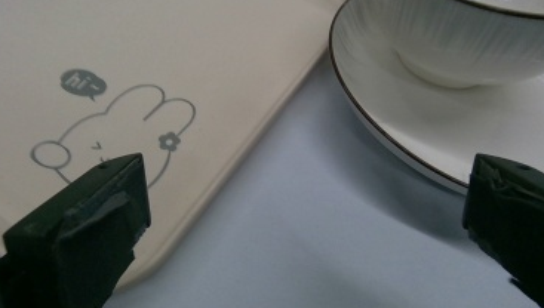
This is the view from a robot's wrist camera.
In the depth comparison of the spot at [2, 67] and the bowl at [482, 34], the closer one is the bowl at [482, 34].
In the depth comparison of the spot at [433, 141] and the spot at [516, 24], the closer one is the spot at [516, 24].
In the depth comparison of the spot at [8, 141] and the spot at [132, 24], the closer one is the spot at [8, 141].
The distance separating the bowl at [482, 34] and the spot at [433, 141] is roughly 5.7cm.
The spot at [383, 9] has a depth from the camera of 16.0cm.
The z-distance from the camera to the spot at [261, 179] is 15.9cm.
